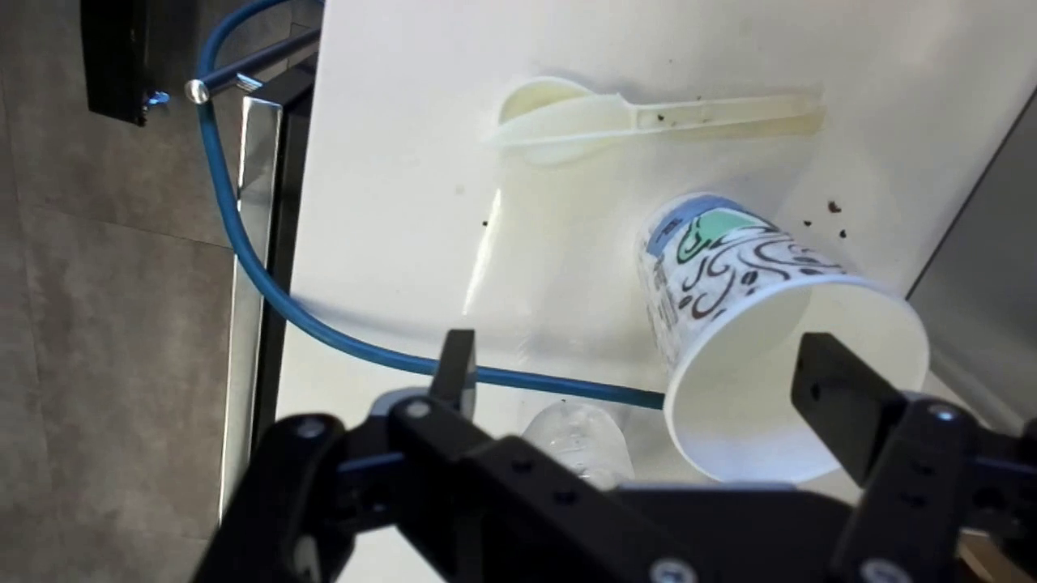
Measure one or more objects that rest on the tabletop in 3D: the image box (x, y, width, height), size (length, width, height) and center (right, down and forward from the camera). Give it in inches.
white plastic spoon: [488, 77, 336, 88]; [5.8, 1.4, 0.6]; [2.5, -2.9, 10.3] in

